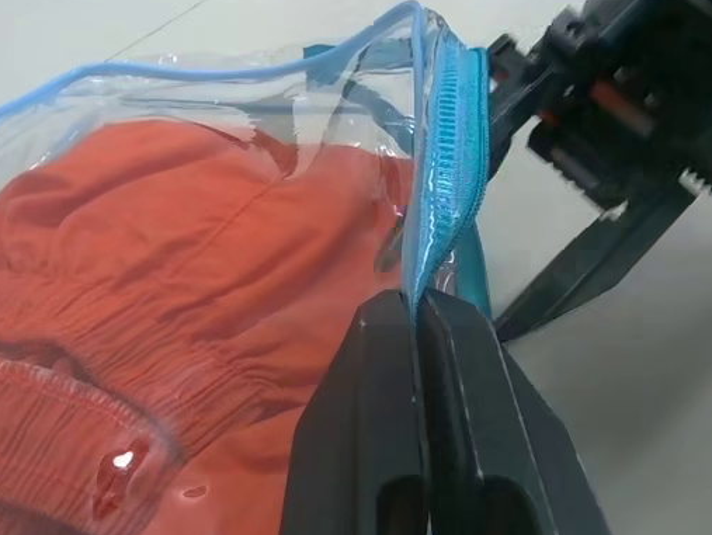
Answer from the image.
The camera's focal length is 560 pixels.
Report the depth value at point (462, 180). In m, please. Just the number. 0.104
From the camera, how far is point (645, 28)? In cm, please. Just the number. 13.6
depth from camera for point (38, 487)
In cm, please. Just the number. 11.9
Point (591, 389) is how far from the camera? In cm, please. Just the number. 17.9
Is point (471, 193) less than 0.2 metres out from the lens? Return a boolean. True
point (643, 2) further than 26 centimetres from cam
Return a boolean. False
